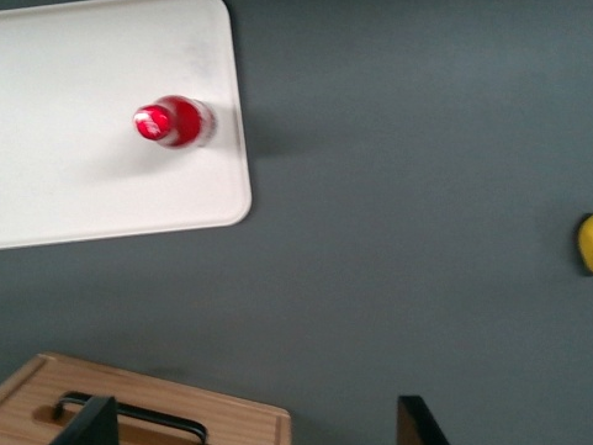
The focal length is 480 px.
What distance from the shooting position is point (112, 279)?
592 millimetres

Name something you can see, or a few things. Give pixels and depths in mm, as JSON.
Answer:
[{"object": "coke bottle", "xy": [171, 122], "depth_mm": 388}, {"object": "tray", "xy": [19, 155], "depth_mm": 559}]

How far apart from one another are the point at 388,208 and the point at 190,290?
0.269 metres

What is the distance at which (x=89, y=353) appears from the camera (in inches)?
24.07

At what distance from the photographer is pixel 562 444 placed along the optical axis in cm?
66.2

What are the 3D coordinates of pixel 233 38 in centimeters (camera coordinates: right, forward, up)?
(-7.1, 54.2, 20.7)

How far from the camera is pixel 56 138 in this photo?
0.556 meters

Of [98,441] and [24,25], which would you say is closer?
[98,441]

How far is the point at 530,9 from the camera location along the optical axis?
0.547 meters

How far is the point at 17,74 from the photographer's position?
541 mm

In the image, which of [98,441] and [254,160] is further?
[254,160]

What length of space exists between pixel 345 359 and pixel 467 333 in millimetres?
163

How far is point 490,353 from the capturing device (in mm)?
630

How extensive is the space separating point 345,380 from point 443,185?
28.4 centimetres

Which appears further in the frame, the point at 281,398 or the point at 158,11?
the point at 281,398

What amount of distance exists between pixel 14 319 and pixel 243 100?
16.10 inches

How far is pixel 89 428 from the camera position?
116 mm

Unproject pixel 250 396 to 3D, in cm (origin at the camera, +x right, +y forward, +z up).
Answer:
(-6.2, 63.1, -23.6)
